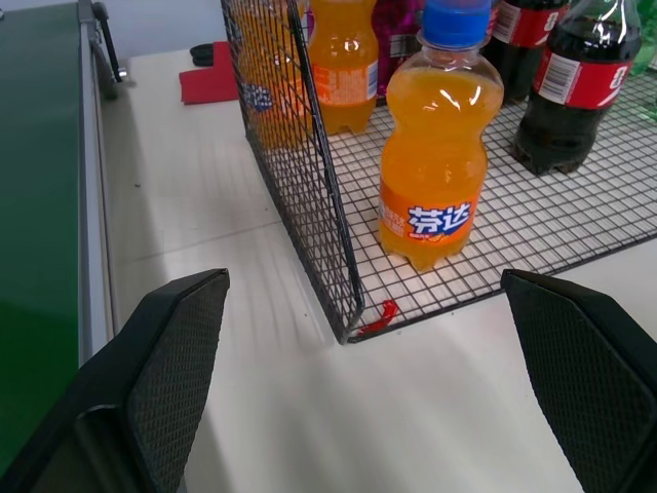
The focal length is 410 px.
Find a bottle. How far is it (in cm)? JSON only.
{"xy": [593, 45], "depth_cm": 27.7}
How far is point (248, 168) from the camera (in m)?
0.373
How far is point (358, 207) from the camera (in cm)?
33.6
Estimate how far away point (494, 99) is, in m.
0.206
